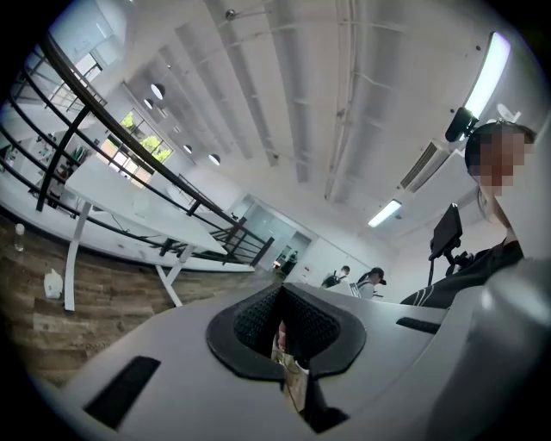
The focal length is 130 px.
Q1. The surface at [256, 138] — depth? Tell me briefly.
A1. 5.24 metres, roughly.

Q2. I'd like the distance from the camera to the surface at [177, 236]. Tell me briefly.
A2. 0.83 metres, roughly.

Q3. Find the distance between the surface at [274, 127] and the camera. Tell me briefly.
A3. About 4.19 metres from the camera.

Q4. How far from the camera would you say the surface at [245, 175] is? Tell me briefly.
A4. Maybe 6.72 metres.

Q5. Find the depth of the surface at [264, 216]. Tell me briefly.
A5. The camera is 7.62 metres from the surface at [264, 216].

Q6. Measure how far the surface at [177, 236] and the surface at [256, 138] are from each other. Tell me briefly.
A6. Roughly 5.82 metres in a straight line.

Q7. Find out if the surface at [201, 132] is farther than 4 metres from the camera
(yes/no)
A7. Yes

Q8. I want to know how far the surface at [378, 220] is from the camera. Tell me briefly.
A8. Roughly 3.13 metres.

